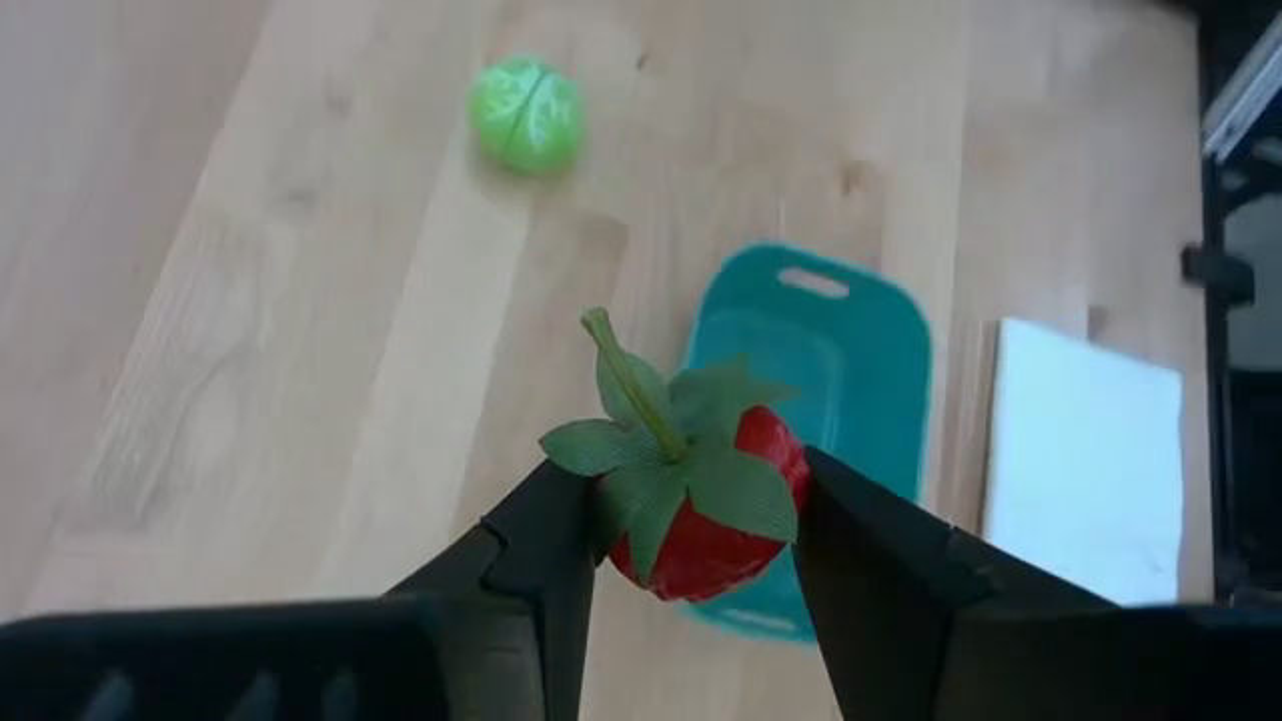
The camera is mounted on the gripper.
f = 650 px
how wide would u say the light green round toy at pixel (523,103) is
roughly 5.0 centimeters
